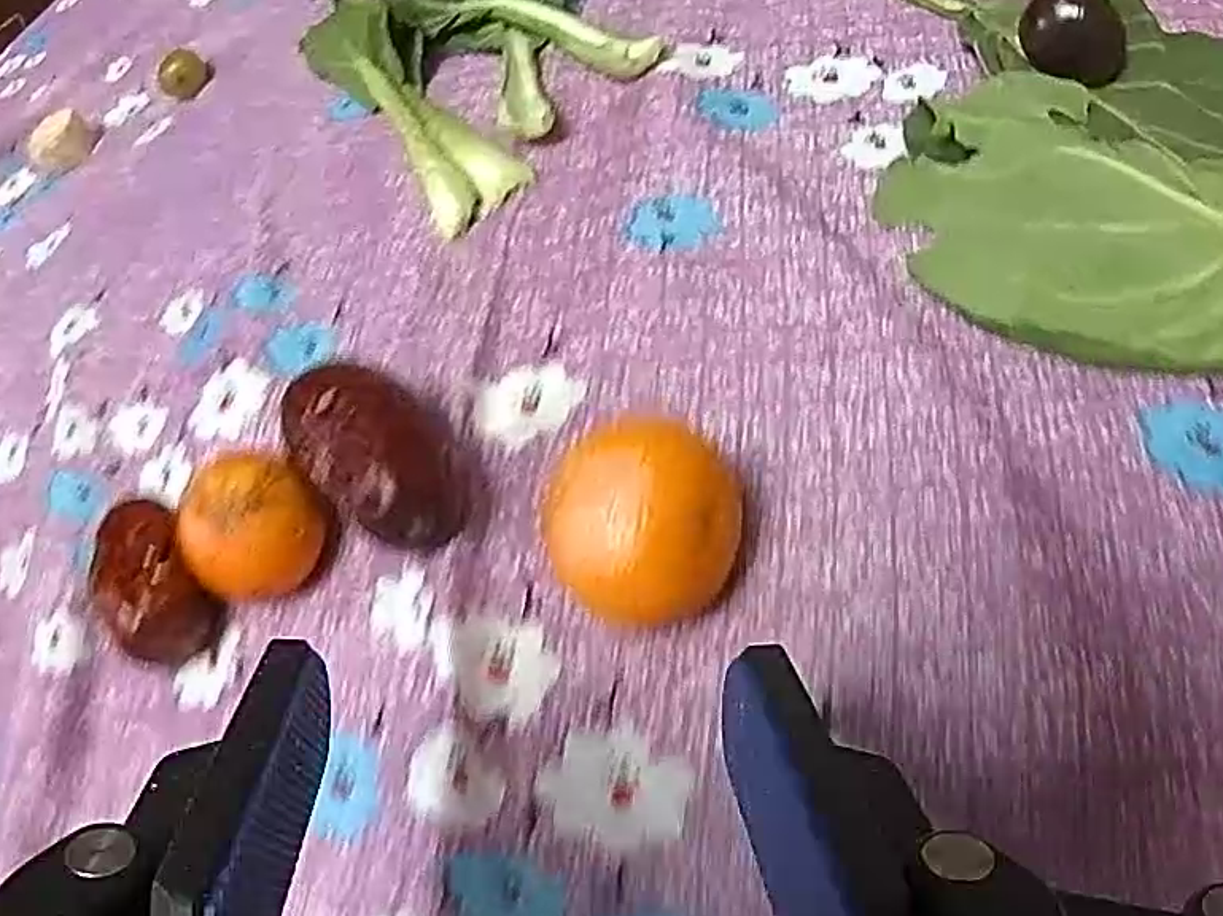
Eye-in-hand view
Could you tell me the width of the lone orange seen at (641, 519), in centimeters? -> 3.6 cm
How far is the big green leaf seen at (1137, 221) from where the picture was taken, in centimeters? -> 17.1 cm
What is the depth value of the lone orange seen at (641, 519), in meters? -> 0.155 m
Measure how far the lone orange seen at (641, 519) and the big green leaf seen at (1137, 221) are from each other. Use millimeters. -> 123 mm
